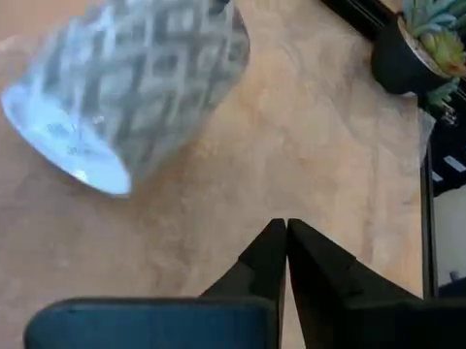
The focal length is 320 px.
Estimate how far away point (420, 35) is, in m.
0.335
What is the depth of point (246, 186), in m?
0.228
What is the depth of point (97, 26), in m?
0.113
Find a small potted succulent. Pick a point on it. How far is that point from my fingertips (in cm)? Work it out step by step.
Where the fingertips would meet: pixel (287, 232), depth ~ 11.0 cm
Small potted succulent: pixel (417, 54), depth ~ 33.1 cm
Ahead = object depth - fingertip depth = 33.1 - 11.0 = 22.1 cm
Right of the fingertips ~ 15.9 cm
Down from the fingertips ~ -15.0 cm
Distance = sqrt(ahead**2 + right**2 + down**2) = sqrt(22.1**2 + 15.9**2 + (-15.0)**2) = 31.1 cm
